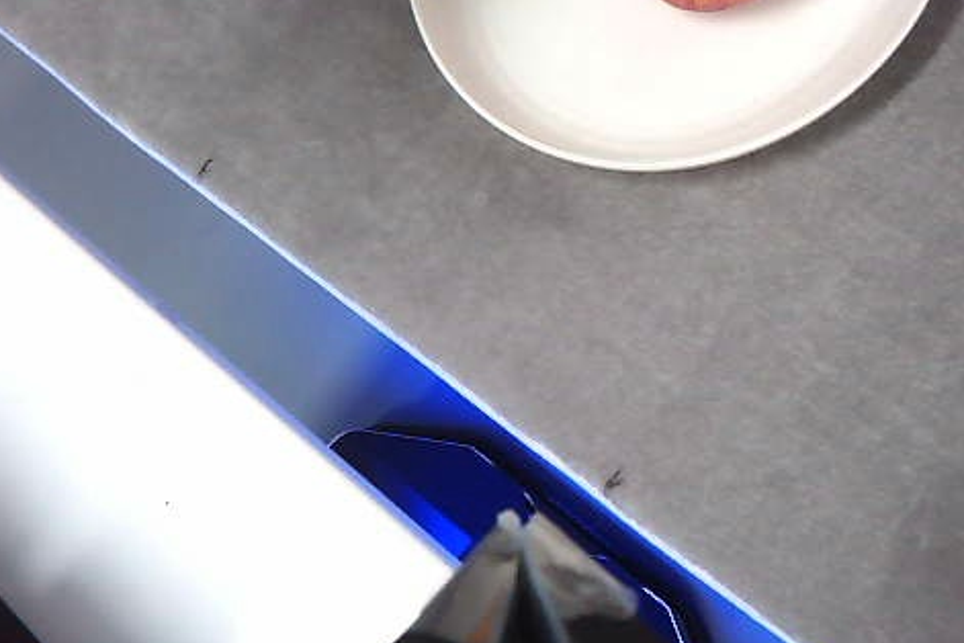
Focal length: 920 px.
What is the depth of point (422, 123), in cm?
37.2
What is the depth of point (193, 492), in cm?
36.3
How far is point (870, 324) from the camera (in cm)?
31.7
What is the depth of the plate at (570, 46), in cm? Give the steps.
True span ~ 17.9 cm
Opposite edges: (418, 25), (911, 25)
Span in pixels = 911 - 418 = 493 px
Depth = focal length * true span / span in pixels = 920 * 17.9 / 493 = 33.4 cm
